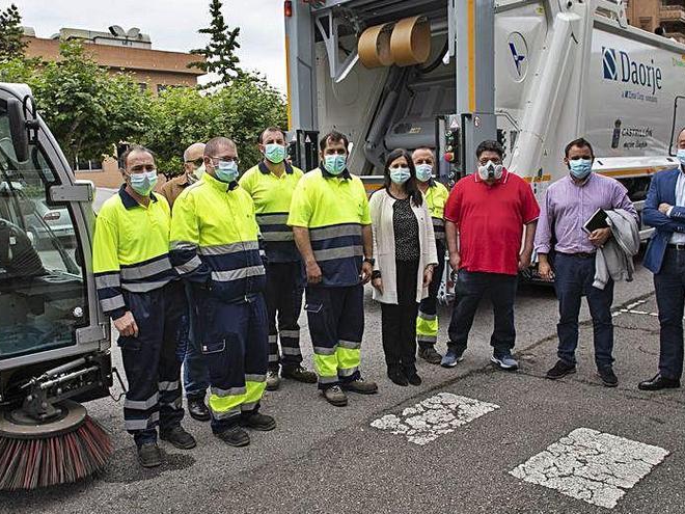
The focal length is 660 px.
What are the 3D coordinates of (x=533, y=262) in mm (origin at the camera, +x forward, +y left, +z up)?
(6369, -1804, -49)

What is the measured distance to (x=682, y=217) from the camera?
13.9 ft

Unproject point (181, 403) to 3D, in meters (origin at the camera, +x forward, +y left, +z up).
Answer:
(3.88, 0.96, -0.87)

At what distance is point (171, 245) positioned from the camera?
3.59 m

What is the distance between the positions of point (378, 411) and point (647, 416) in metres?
1.62

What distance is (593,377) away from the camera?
490 centimetres

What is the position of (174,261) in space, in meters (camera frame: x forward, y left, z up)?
(3.58, 0.92, -0.02)

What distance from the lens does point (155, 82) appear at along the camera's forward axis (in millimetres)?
37133

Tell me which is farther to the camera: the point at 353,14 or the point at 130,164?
the point at 353,14

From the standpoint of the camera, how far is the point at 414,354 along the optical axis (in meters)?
4.84

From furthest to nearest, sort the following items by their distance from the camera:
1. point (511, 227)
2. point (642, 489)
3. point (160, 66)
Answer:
point (160, 66), point (511, 227), point (642, 489)

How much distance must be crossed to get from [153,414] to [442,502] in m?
1.63

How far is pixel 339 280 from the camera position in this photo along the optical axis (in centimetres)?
436

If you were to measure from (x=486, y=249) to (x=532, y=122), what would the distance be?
2213 mm

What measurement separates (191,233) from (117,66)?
112ft

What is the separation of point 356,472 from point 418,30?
4.80 meters

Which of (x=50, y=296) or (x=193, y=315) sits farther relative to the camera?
(x=193, y=315)

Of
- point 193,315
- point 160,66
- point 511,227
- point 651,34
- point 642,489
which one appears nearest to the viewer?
point 642,489

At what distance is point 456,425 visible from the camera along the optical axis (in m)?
4.05

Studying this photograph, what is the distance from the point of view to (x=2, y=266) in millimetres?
3120

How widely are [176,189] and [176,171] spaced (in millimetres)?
10112

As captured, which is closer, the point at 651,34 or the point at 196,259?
the point at 196,259

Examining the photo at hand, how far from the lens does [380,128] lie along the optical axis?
7905 millimetres
